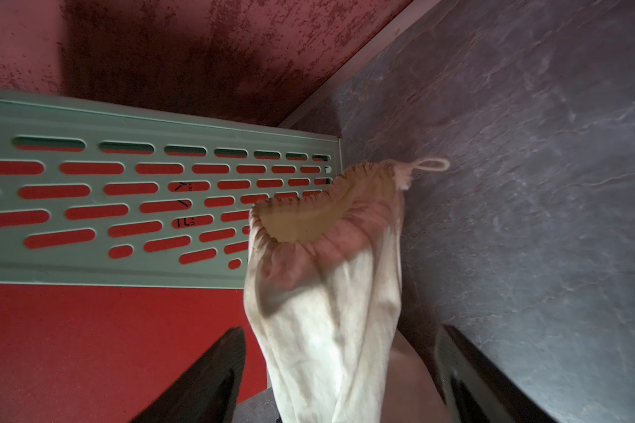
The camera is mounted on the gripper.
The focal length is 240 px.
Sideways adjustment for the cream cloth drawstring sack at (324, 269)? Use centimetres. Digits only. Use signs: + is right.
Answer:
-0.6
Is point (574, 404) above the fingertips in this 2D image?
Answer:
no
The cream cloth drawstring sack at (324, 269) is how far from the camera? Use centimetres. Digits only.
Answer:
9.4
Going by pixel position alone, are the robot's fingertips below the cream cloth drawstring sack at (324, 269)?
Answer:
yes
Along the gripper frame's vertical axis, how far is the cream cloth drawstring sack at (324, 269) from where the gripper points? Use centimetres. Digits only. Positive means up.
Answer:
2.4
